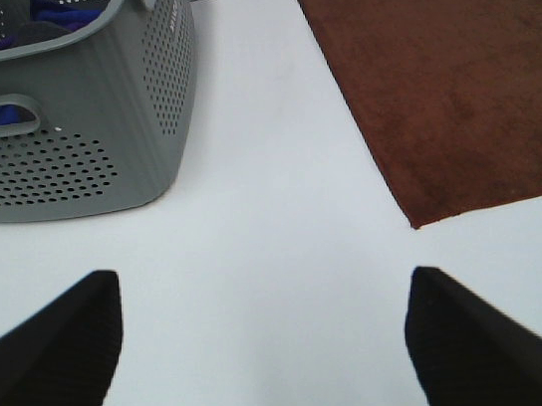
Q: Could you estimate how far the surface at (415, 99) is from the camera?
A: roughly 50.8 cm
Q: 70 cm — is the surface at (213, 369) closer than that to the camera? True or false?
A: true
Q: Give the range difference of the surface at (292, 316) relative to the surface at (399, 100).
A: roughly -12.9 cm
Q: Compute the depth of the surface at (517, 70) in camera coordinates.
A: roughly 51.8 cm
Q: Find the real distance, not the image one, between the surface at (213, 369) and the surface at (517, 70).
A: roughly 42.6 cm
